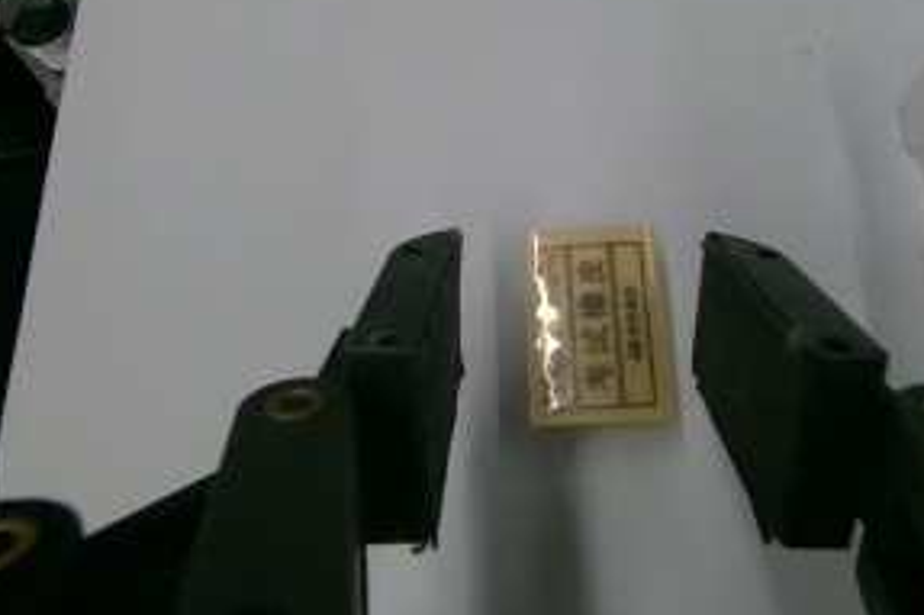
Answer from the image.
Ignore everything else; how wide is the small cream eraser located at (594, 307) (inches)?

0.9 inches

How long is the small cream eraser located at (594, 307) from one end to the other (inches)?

1.3 inches

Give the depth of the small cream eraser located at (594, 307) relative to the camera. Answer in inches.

4.6 inches

